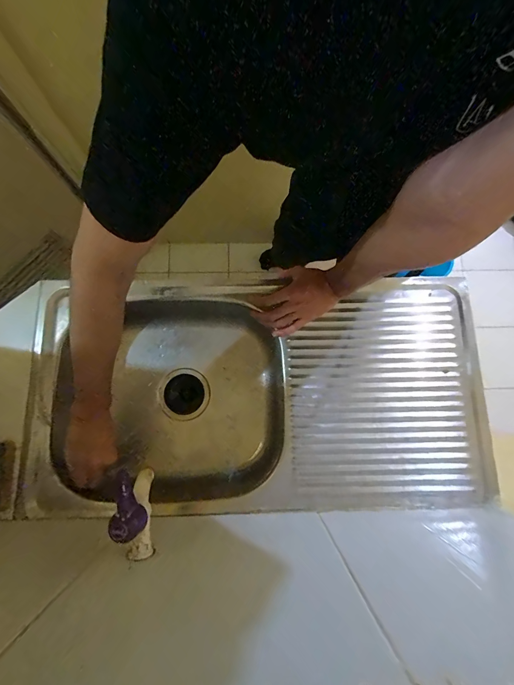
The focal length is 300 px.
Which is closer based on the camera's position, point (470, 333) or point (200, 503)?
point (200, 503)

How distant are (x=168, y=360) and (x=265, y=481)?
12.29 inches

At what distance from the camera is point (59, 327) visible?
52.8cm

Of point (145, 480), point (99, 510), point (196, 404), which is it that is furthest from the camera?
point (196, 404)

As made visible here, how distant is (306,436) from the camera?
510mm

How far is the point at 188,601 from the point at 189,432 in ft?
0.894

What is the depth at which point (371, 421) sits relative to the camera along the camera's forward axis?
522 millimetres

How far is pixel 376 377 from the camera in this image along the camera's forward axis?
54.1cm

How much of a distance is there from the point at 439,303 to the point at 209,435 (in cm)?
51.7

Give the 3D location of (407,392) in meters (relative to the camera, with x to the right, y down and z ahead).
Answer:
(0.267, 0.088, 0.526)

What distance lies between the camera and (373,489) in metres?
0.500

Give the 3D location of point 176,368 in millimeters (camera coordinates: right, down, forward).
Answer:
(-172, 56, 631)

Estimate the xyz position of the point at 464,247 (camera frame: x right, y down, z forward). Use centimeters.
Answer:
(19.0, -8.7, 27.0)

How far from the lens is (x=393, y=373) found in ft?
1.782

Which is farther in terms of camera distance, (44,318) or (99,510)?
(44,318)

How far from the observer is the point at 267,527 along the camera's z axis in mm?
453

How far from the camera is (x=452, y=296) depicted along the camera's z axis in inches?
21.74

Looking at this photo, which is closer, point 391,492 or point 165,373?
point 391,492

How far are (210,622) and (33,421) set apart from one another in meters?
0.407

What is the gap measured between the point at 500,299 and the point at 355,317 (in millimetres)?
1609

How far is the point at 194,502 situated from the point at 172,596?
0.410ft

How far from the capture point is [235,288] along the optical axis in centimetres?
54.9

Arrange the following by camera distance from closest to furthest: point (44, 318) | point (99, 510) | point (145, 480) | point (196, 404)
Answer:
point (145, 480)
point (99, 510)
point (44, 318)
point (196, 404)
